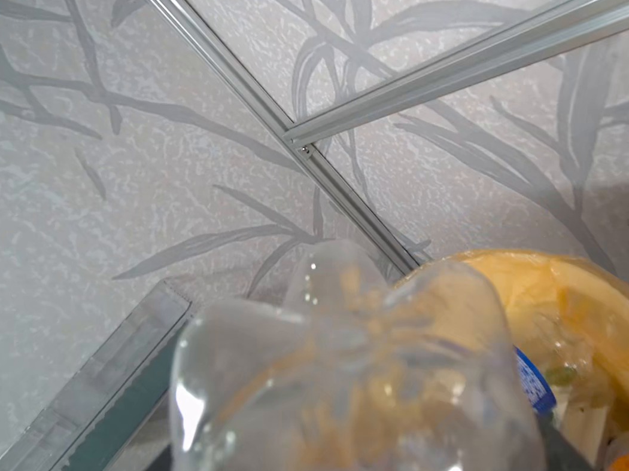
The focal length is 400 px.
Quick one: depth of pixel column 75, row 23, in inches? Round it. 23 in
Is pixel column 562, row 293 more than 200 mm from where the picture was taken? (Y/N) Y
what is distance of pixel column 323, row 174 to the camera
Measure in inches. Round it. 29 in
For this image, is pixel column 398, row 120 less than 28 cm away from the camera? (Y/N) N
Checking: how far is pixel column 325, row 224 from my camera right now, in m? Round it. 0.77 m
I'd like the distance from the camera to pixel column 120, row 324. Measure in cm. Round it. 63 cm
